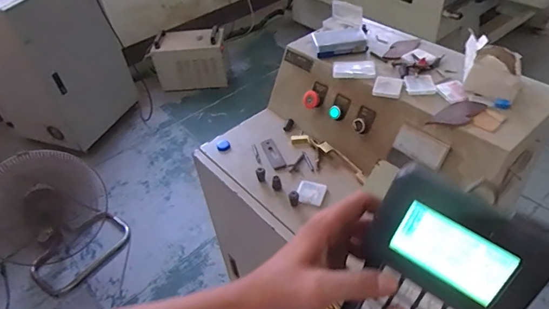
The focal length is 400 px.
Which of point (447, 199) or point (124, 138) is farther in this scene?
point (124, 138)

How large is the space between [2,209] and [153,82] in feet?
4.217

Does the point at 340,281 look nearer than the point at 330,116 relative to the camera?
Yes

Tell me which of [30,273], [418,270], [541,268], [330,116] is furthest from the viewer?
[30,273]

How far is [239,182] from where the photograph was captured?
859mm

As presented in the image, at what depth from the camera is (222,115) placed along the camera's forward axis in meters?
2.631

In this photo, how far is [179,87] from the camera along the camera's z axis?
2.823 meters

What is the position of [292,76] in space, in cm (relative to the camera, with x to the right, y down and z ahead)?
(4.4, -19.0, 96.3)

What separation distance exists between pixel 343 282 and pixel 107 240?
1871 millimetres

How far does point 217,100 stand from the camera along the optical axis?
9.154 feet

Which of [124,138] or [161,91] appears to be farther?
[161,91]

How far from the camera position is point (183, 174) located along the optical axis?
2.276 metres

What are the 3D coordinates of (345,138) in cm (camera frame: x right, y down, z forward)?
(15.9, -3.6, 89.0)

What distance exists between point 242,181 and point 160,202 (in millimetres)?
1410

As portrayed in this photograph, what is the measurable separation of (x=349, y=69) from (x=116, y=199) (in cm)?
171.1

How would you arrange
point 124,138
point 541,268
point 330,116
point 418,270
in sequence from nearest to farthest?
1. point 541,268
2. point 418,270
3. point 330,116
4. point 124,138

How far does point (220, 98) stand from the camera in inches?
110.90

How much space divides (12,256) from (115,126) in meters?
0.988

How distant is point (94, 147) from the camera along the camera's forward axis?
8.192ft

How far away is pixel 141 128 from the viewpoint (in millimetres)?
2565

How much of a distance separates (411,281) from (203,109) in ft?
8.312

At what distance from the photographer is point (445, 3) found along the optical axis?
1.970 m

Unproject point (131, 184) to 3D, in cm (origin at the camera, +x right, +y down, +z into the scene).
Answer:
(-79.8, 16.7, 221.0)
